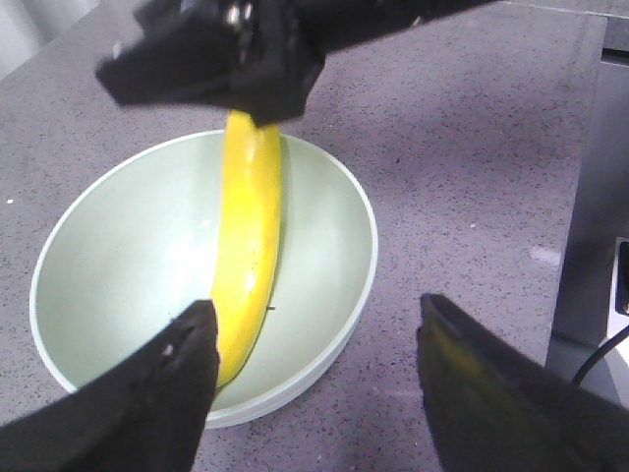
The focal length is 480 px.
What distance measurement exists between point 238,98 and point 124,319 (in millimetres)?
187

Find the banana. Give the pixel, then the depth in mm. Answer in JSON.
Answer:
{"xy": [252, 226], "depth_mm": 315}

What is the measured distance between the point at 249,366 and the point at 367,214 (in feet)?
0.407

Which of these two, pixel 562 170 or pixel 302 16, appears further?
pixel 562 170

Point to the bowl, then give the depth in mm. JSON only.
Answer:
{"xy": [128, 245], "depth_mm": 338}

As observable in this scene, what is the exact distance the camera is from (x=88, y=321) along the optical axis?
0.293m

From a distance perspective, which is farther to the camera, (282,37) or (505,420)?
(282,37)

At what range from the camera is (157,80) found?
0.210 metres

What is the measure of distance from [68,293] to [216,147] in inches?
5.25

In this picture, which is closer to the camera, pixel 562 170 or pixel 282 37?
pixel 282 37

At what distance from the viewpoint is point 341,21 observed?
19.7cm

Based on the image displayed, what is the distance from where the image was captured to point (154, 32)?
0.196m

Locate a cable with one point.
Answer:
(597,358)

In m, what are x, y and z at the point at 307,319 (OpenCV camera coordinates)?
(-0.005, 0.069, 0.327)

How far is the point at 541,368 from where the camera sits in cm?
8.1

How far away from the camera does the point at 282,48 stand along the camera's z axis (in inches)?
7.27

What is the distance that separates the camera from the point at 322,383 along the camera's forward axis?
316 millimetres

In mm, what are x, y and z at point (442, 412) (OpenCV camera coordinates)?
(26, 40, 99)

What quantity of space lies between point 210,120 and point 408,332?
0.295 meters

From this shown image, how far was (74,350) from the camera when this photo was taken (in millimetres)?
262
